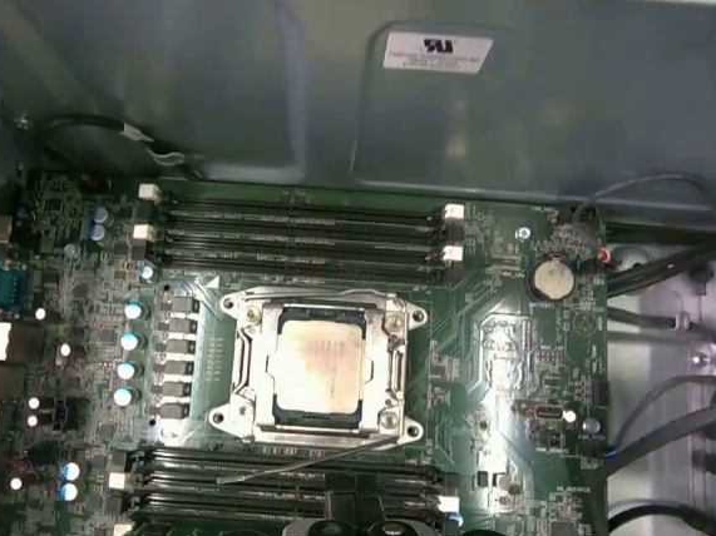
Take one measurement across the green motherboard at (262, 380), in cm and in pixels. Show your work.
Physical size ≈ 28.9 cm
Edge pixels: (27, 386), (605, 373)
Size in pixels = √((605 - 27)² + (386 - 373)²) = 578 px
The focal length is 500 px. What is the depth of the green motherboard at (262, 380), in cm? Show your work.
Depth = focal length · physical size / size in pixels = 500 · 28.9 / 578 = 25.0 cm
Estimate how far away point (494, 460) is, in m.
0.242
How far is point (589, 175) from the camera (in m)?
0.226
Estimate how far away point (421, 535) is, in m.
0.121
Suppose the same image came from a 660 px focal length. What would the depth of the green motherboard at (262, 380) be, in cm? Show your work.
Depth = focal length · physical size / size in pixels = 660 · 28.9 / 578 = 33.0 cm
